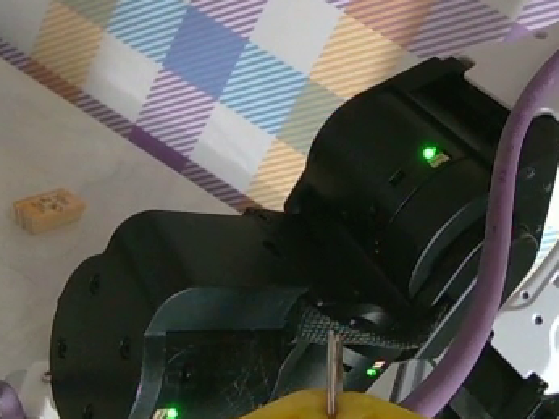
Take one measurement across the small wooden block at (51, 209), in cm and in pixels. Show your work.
Actual size ~ 6.3 cm
Endpoints: (15, 220), (83, 201)
Size in the image = sqrt((83 - 15)**2 + (220 - 201)**2) = 71 px
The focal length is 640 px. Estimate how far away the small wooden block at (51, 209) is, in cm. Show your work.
Depth = focal length * actual size / size in the image = 640 * 6.3 / 71 = 56.8 cm
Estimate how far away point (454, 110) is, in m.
0.238
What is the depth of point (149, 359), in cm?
17.0
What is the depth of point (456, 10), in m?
0.718
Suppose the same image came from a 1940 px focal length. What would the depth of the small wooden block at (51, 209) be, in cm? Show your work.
Depth = focal length * actual size / size in the image = 1940 * 6.3 / 71 = 172.1 cm
